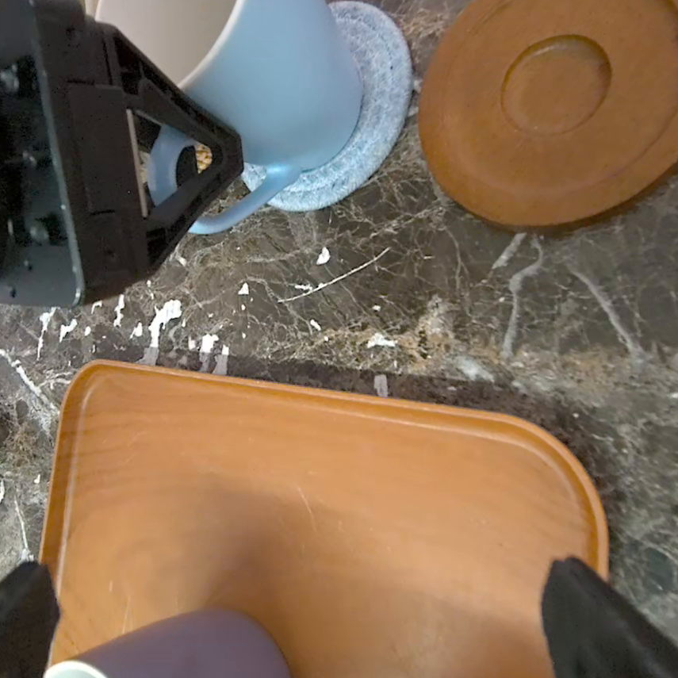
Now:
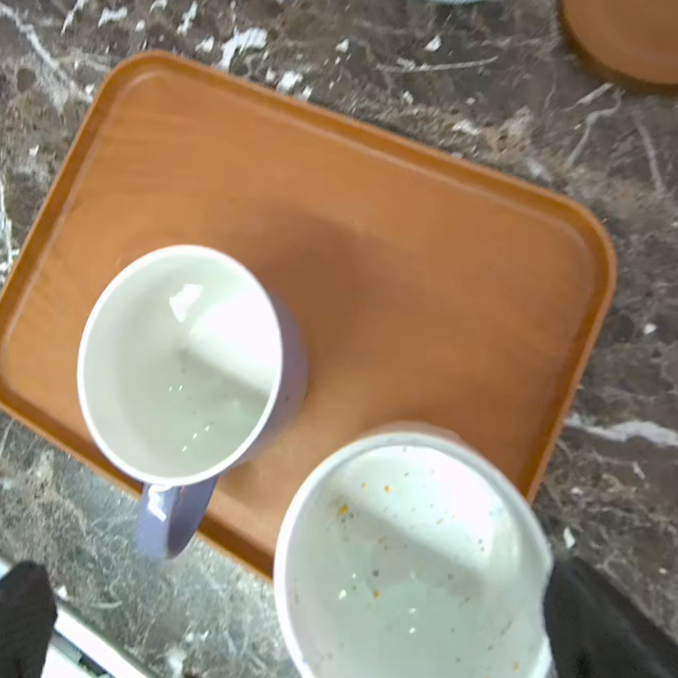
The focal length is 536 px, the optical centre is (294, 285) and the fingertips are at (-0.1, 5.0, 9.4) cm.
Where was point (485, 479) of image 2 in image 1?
out of view
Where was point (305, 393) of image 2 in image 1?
out of view
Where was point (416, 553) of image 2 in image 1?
out of view
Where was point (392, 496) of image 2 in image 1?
out of view
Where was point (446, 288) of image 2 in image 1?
[412, 556]
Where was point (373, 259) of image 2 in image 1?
[329, 533]
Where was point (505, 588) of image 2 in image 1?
out of view
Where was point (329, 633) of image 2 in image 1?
out of view
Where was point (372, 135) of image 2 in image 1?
[285, 391]
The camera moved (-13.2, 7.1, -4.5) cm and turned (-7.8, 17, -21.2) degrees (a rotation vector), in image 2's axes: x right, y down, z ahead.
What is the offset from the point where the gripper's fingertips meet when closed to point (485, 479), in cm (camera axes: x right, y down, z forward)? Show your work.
In image 1: out of view, so can't triangulate
Depth ≈ 17.2 cm
Right of the camera ≈ 6.1 cm
Down from the camera ≈ 5.8 cm
From the fingertips = (right, down, depth) - fingertips = (6.1, 5.8, 17.2) - (-0.1, 5.0, 9.4) = (6.2, 0.8, 7.8) cm
Is that point where the fingertips would close? no
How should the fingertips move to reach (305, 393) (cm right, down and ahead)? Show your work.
In image 1: out of view, so can't triangulate
Depth ≈ 27.7 cm
Right of the camera ≈ 0.6 cm
Down from the camera ≈ 5.3 cm
From the fingertips = (right, down, depth) - fingertips = (0.6, 5.3, 27.7) - (-0.1, 5.0, 9.4) = (0.7, 0.3, 18.3) cm
Is that point where the fingertips would close? no
